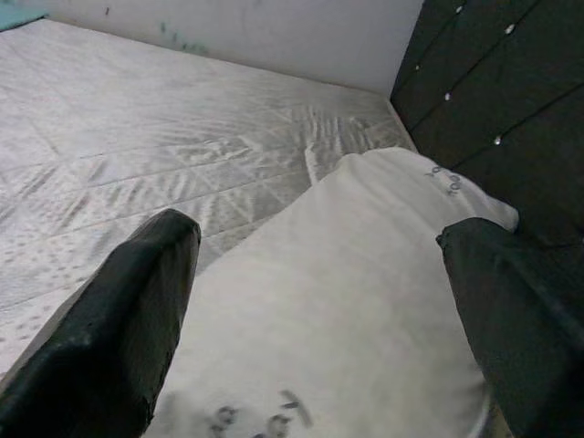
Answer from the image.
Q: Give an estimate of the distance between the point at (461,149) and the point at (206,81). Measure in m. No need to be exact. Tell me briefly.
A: The distance separating the point at (461,149) and the point at (206,81) is roughly 0.75 metres.
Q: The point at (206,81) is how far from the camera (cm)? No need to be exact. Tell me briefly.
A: The point at (206,81) is at a depth of 114 centimetres.
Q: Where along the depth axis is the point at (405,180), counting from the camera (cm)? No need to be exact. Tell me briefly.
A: The point at (405,180) has a depth from the camera of 58 centimetres.
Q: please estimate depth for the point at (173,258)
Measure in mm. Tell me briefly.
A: The distance between the lens and the point at (173,258) is 81 millimetres.
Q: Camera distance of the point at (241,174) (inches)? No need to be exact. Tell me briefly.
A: The camera is separated from the point at (241,174) by 31 inches.
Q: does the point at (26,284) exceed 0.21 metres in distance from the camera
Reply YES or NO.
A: YES
